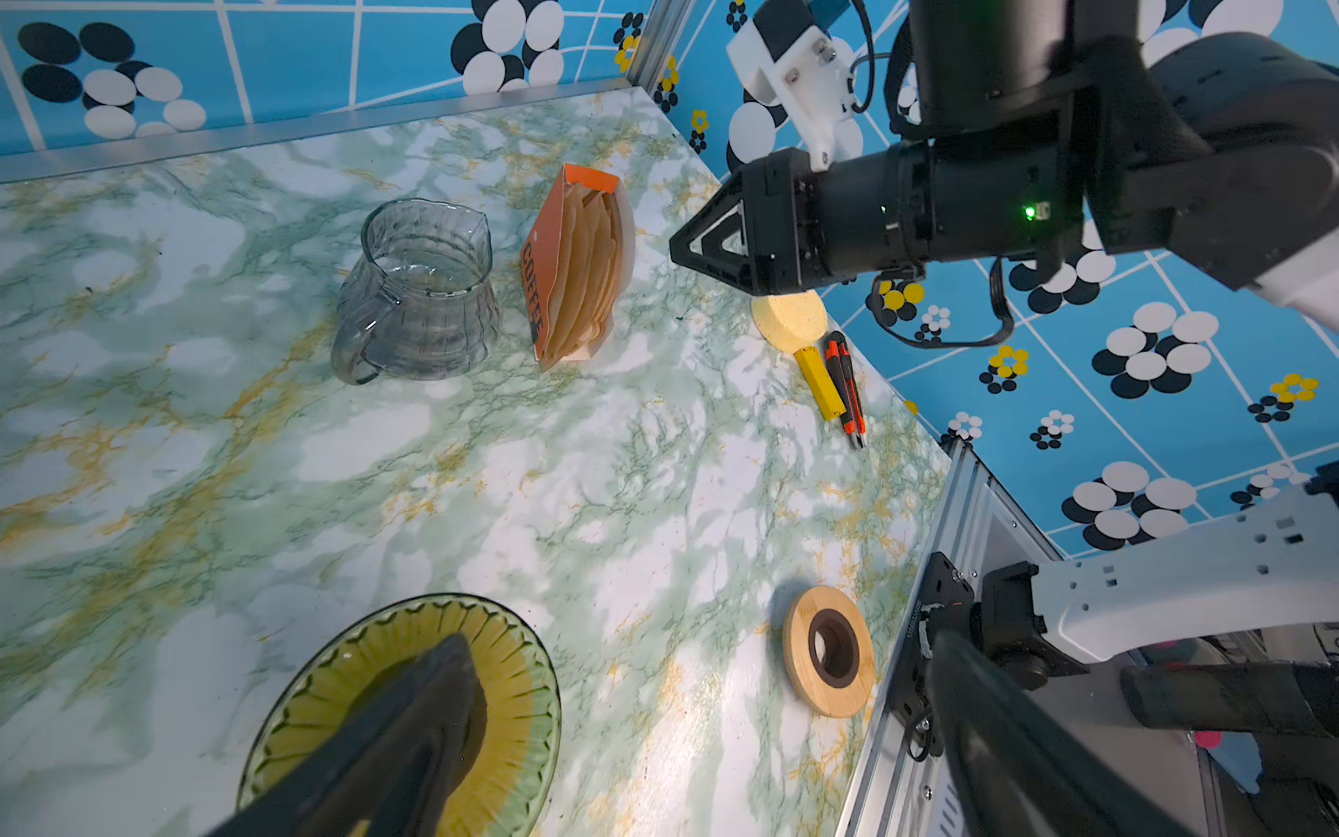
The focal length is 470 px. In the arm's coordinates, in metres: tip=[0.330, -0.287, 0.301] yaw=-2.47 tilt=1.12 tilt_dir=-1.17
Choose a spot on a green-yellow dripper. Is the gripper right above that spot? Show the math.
Green-yellow dripper: pixel (508, 696)
Where the gripper would land: (537, 689)
Error right in the image ≈ -0.008 m
Error up in the image ≈ -0.002 m
Image right, in the arm's axes = (cos(yaw), sin(yaw)) = (cos(-2.47), sin(-2.47)) = (-0.783, -0.622)
Image up, in the arm's axes = (-sin(yaw), cos(yaw)) = (0.622, -0.783)
Move = error right * image right + error up * image up = -0.008 * (-0.783, -0.622) + (-0.002) * (0.622, -0.783) = (0.005, 0.007) m
New position = tip + move = (0.330, -0.287) + (0.005, 0.007) = (0.335, -0.280) m
Length of the move = sqrt(0.005^2 + 0.007^2) = 0.009 m
Lined up (within 0.02 m)? 0.009 < 0.02, so yes
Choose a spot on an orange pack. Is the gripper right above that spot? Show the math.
Orange pack: pixel (579, 276)
Where the gripper would land: (537, 689)
Error right in the image ≈ 0.003 m
Error up in the image ≈ 0.276 m
Image right, in the arm's axes = (cos(yaw), sin(yaw)) = (cos(-2.47), sin(-2.47)) = (-0.783, -0.622)
Image up, in the arm's axes = (-sin(yaw), cos(yaw)) = (0.622, -0.783)
Move = error right * image right + error up * image up = 0.003 * (-0.783, -0.622) + 0.276 * (0.622, -0.783) = (0.169, -0.218) m
New position = tip + move = (0.330, -0.287) + (0.169, -0.218) = (0.499, -0.505) m
Length of the move = sqrt(0.169^2 + (-0.218)^2) = 0.276 m
Lined up (within 0.02 m)? 0.276 >= 0.02, so no
